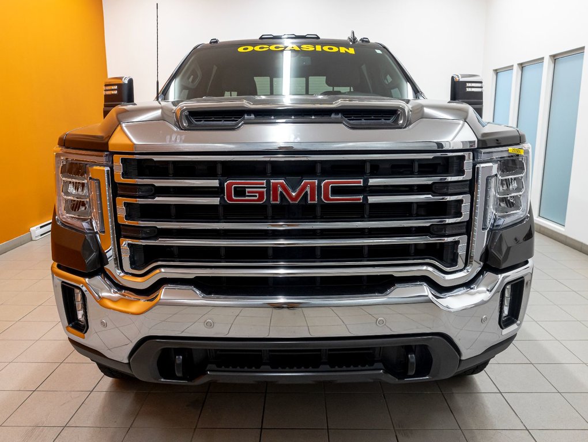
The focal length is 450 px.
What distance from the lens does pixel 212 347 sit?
155 cm

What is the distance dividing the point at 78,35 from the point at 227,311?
6614 mm

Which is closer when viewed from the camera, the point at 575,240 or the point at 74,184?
the point at 74,184

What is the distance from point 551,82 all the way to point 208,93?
493 centimetres

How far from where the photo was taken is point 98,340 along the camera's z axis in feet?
5.38

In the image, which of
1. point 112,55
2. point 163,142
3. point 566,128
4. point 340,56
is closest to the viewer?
point 163,142

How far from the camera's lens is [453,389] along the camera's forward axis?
225cm

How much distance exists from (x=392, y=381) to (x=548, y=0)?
5.89 m

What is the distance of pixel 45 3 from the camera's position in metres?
5.73

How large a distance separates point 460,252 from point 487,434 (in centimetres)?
91

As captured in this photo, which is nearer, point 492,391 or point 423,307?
point 423,307

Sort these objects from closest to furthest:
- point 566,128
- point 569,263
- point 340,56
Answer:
point 340,56 → point 569,263 → point 566,128

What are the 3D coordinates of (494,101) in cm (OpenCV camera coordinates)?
(333, -199, 741)

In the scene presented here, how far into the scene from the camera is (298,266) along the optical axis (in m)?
1.58

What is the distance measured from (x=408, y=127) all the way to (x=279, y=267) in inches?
26.2

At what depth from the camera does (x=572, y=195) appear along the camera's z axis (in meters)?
5.07

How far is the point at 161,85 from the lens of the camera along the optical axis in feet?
24.9

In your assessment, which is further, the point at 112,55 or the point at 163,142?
the point at 112,55

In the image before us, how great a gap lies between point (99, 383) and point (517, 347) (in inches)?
95.1

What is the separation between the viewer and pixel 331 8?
7.45 metres

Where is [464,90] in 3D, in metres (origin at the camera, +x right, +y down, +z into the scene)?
(0.91, -0.70, 2.38)

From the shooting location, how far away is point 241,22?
7.46m

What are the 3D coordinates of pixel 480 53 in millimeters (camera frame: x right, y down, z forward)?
(3172, -2858, 7586)
